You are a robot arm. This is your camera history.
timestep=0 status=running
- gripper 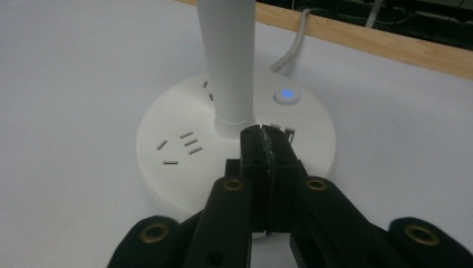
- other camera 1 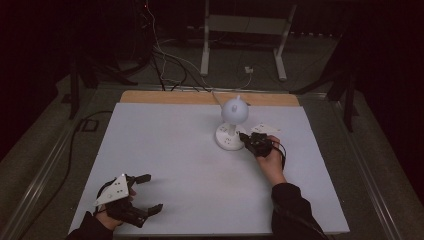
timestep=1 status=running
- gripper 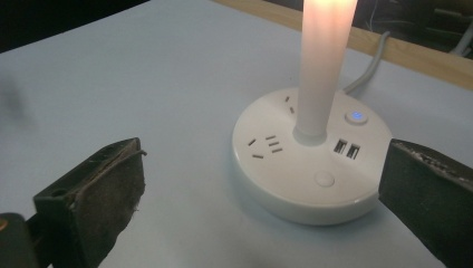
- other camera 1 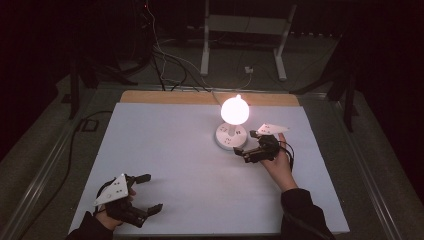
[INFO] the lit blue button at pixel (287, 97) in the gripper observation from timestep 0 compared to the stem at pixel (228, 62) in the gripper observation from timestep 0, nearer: the stem
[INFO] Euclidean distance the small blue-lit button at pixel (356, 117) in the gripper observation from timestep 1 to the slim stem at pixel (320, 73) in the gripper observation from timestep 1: 71 millimeters
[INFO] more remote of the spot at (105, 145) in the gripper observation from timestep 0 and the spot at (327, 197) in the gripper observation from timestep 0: the spot at (105, 145) in the gripper observation from timestep 0
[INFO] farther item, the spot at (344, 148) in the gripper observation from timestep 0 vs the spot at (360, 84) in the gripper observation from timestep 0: the spot at (360, 84) in the gripper observation from timestep 0
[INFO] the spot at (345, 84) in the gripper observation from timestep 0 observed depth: 214 millimeters
